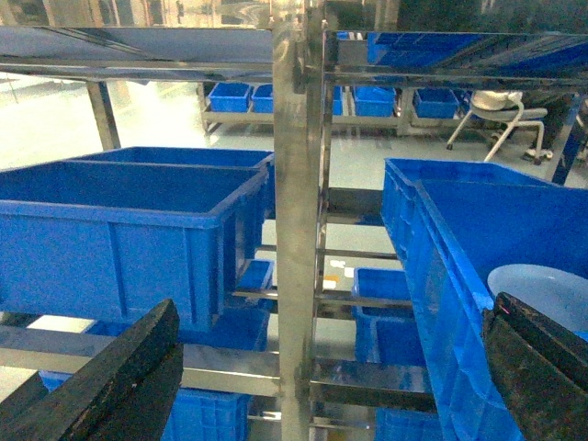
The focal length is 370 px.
**Let me know the depth of the tray at pixel <542, 284>. Use m. Format: JSON**
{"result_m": 0.638}

**Compute the depth of the spot at <112, 293> in camera coordinates. Use m. Format: JSON**
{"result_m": 0.505}

**Is the spot at <58, 307> or the spot at <442, 247> the nearer one? Format: JSON**
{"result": "spot at <442, 247>"}

**Please tell me the depth of the spot at <310, 343> as seen from the camera. Use m. Format: JSON**
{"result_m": 0.418}

**How far from the tray at pixel <542, 284> is the spot at <442, 247>, in m? Format: JSON**
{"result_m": 0.326}

**Of the spot at <222, 311> and the spot at <134, 380>, which one is farther from the camera? Format: JSON**
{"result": "spot at <222, 311>"}

**please estimate depth for the spot at <445, 170>
Use m. Format: JSON**
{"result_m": 1.117}

